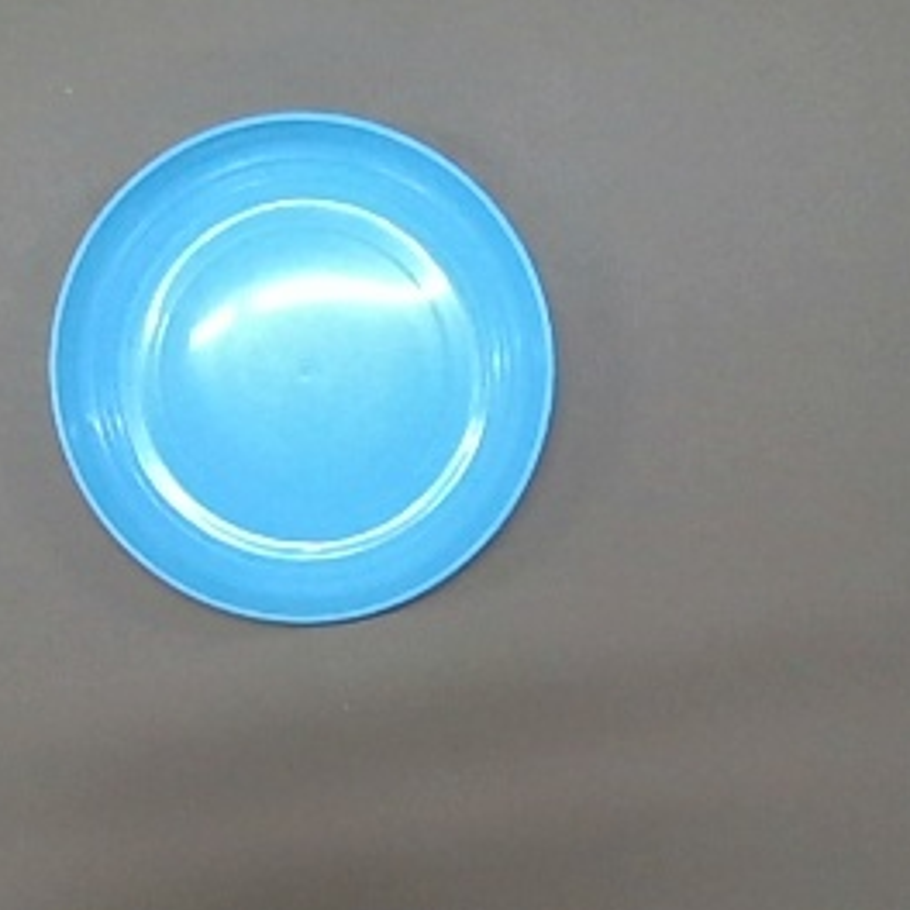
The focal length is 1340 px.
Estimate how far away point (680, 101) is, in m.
0.536
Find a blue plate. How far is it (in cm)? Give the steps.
Pixel: (305, 342)
Endpoints: (303, 115), (303, 622)
Span in pixels = 622 - 115 = 507 px
Physical span: about 19.8 cm
Depth = focal length * physical span / span in pixels = 1340 * 19.8 / 507 = 52.3 cm
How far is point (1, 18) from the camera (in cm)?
53.1
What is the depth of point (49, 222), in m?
0.540
